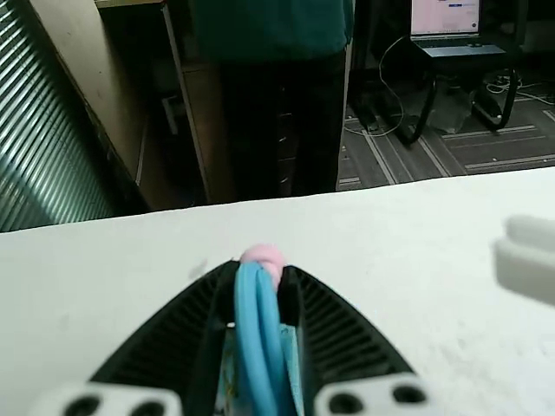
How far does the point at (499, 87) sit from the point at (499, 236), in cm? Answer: It comes to 214.8 cm.
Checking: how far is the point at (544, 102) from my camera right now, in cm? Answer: 219.8 cm from the camera.
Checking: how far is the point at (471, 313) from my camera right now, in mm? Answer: Looks like 434 mm.
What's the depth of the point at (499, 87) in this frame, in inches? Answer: Its depth is about 89.5 in.
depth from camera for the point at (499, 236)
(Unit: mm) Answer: Looks like 512 mm.
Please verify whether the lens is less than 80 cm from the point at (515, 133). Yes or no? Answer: No.
